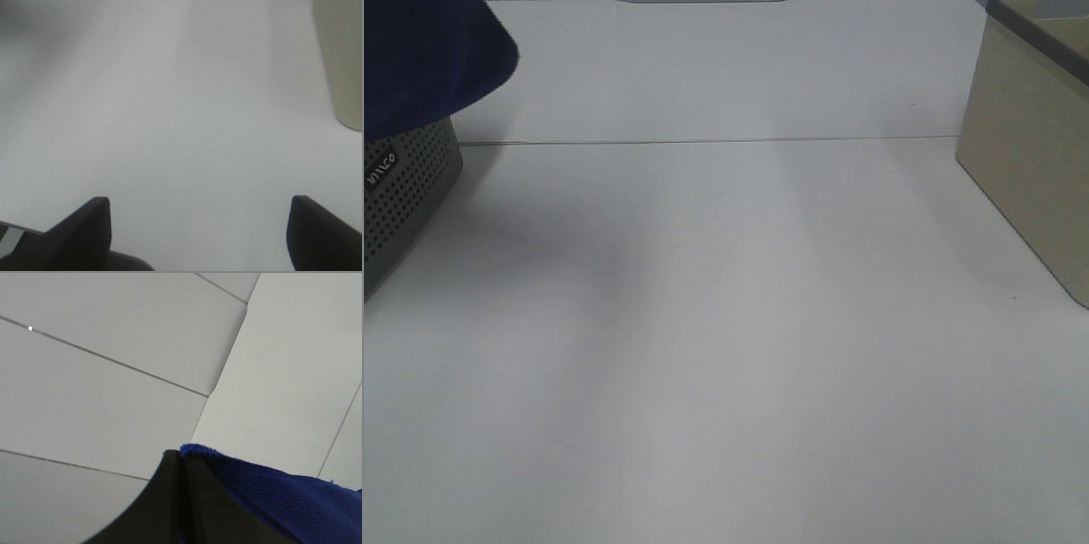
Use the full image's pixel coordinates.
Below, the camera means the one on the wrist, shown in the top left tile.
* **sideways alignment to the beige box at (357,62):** right 18cm
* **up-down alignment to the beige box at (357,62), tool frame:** up 3cm
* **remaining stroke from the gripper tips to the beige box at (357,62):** 25cm
